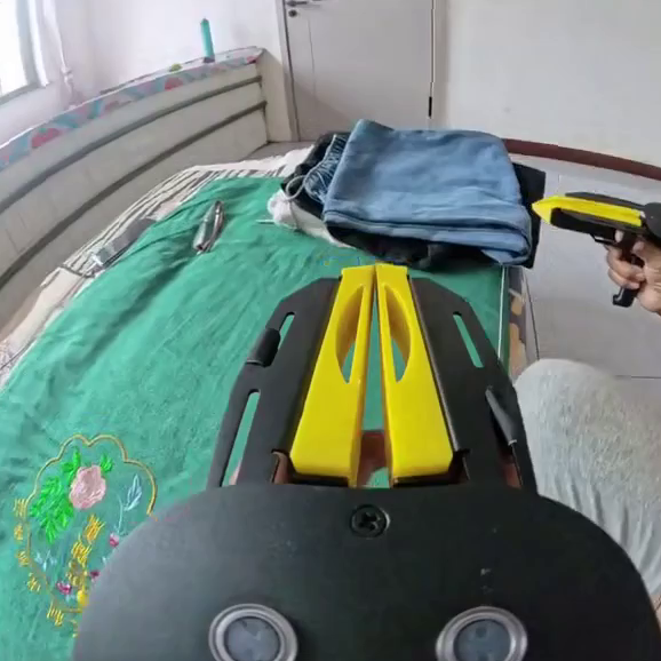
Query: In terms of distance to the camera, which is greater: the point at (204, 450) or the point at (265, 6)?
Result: The point at (265, 6).
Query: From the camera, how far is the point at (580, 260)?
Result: Approx. 120 cm.
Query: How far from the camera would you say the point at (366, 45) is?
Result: Approx. 175 cm.
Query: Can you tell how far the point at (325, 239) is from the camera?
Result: Approx. 63 cm.
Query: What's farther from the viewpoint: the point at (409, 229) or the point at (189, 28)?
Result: The point at (189, 28).
